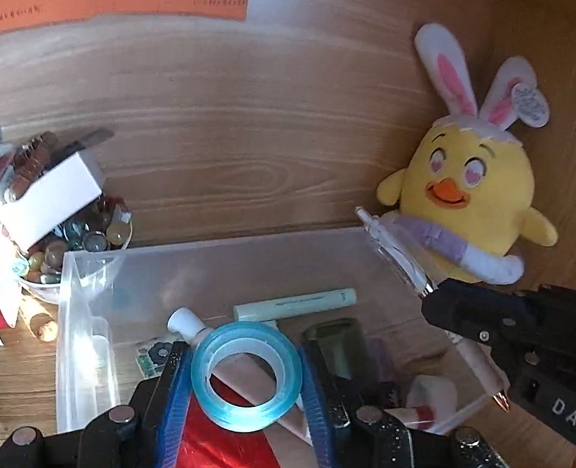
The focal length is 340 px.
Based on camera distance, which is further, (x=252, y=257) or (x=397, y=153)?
(x=397, y=153)

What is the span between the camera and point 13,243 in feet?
0.570

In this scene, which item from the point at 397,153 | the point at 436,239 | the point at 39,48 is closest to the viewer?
the point at 39,48

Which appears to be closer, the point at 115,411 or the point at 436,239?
the point at 115,411

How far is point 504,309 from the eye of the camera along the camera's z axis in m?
0.129

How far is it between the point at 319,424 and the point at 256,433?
0.102 metres

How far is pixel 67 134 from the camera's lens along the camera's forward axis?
0.221m

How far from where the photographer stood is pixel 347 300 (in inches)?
11.01

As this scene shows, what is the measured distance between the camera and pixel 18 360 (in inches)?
6.76

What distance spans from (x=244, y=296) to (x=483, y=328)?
172mm

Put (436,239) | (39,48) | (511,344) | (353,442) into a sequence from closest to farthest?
(353,442), (511,344), (39,48), (436,239)

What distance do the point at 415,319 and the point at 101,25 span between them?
1.190 ft

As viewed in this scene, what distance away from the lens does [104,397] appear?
6.46 inches

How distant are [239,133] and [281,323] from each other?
0.170 meters

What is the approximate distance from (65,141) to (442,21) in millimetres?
399

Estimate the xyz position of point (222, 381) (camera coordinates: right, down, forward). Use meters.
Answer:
(-0.039, 0.090, 0.188)

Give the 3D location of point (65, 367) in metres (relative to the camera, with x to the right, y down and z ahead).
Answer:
(-0.096, 0.057, 0.113)

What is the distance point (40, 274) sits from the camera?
0.593 feet

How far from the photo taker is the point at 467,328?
13.6 cm

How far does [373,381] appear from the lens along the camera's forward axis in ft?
0.615

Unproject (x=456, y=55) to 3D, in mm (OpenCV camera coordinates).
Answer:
(183, -191, 286)

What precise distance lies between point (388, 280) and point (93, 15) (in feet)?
1.083

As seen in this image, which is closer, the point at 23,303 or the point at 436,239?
the point at 23,303
